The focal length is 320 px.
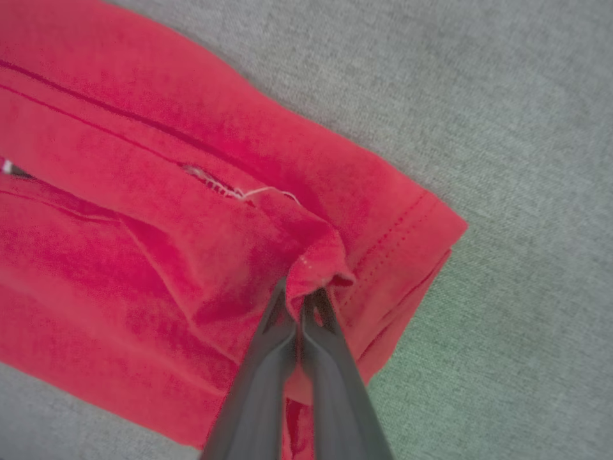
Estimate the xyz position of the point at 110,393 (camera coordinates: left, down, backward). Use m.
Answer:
(0.079, 0.066, -0.121)

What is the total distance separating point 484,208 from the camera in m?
0.116

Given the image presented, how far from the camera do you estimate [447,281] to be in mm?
117

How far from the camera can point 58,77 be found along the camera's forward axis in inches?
4.25

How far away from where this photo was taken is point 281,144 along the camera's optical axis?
105 millimetres

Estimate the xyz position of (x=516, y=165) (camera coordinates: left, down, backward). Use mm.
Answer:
(-75, -23, -115)

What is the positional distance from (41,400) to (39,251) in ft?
0.228

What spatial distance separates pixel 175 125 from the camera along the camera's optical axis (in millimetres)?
107

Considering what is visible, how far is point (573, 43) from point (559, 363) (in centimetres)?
11.9

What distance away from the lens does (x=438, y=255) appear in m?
0.105

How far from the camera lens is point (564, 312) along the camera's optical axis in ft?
0.388

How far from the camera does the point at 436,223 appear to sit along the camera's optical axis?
0.105 m

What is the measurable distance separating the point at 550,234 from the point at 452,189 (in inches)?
1.59

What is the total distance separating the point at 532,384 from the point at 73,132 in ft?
0.631

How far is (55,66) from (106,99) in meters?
0.023

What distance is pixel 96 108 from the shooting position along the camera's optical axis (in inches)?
4.17

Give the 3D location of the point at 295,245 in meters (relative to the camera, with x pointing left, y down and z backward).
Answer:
(0.003, 0.005, -0.102)

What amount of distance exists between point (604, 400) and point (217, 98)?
0.602ft
